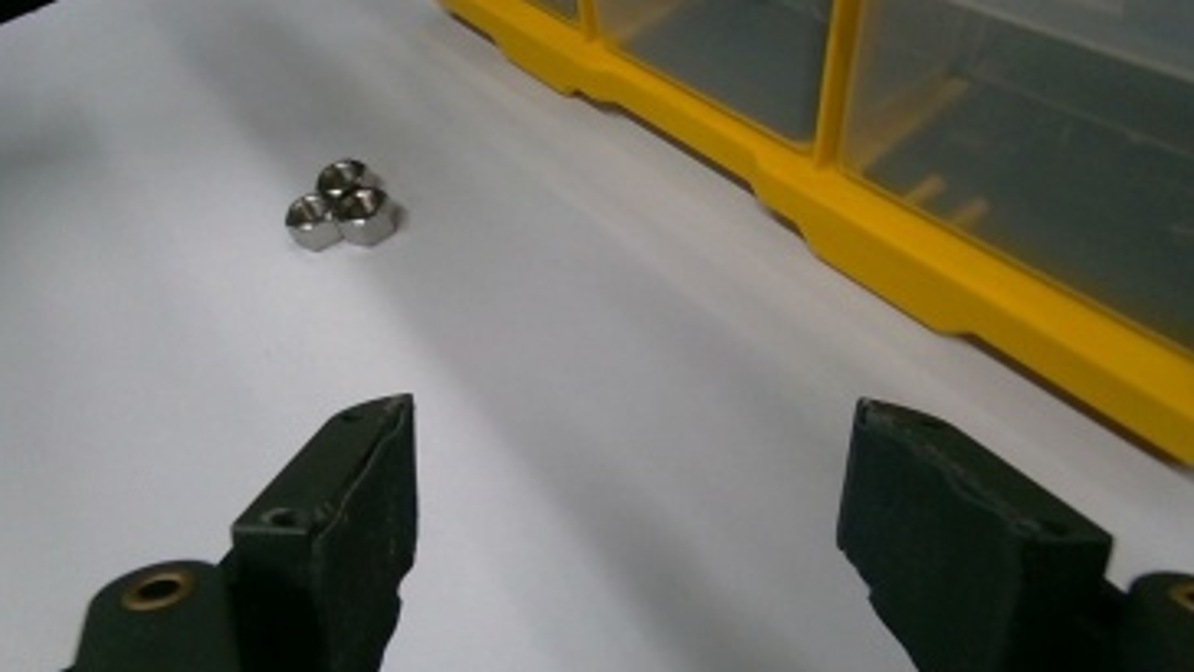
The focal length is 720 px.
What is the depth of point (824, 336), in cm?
21.7
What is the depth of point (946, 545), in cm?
7.8
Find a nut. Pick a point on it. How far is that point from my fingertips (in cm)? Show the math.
Where the fingertips would meet: at (617, 432), depth ~ 11.2 cm
Nut: at (365, 211), depth ~ 27.5 cm
Forward = object depth - fingertip depth = 27.5 - 11.2 = 16.3 cm
Right of the fingertips ~ -8.4 cm
Down from the fingertips ~ -7.6 cm
Straight-line distance = sqrt(forward**2 + right**2 + down**2) = sqrt(16.3**2 + (-8.4)**2 + (-7.6)**2) = 19.8 cm
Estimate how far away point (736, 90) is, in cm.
24.0
